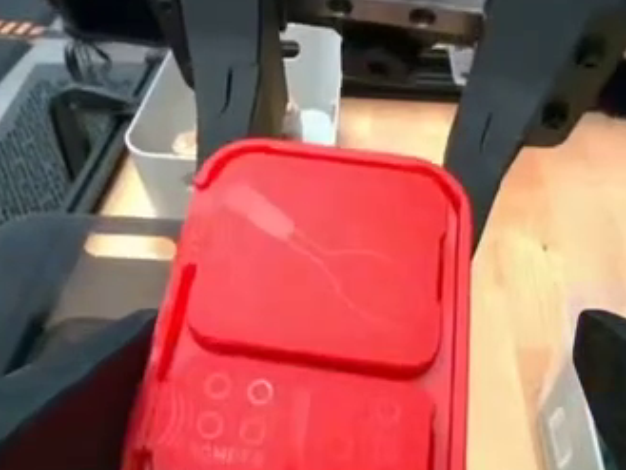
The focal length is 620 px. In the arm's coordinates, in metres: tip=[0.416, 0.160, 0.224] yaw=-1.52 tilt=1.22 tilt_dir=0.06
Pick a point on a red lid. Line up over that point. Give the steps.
Red lid: at (311, 347)
Going straight down, the gripper lands at: (371, 345)
Error right in the picture ≈ -0.010 m
Error up in the picture ≈ -0.016 m
Picture right, in the arm's axes = (cos(yaw), sin(yaw)) = (cos(-1.52), sin(-1.52)) = (0.051, -0.999)
Picture up, in the arm's axes = (-sin(yaw), cos(yaw)) = (0.999, 0.051)
Move = error right * picture right + error up * picture up = -0.010 * (0.051, -0.999) + (-0.016) * (0.999, 0.051) = (-0.016, 0.009) m
New position = tip + move = (0.416, 0.160) + (-0.016, 0.009) = (0.400, 0.169) m
Length of the move = sqrt((-0.016)^2 + 0.009^2) = 0.018 m
Lined up before the move (within 0.02 m)? 0.018 < 0.02, so yes
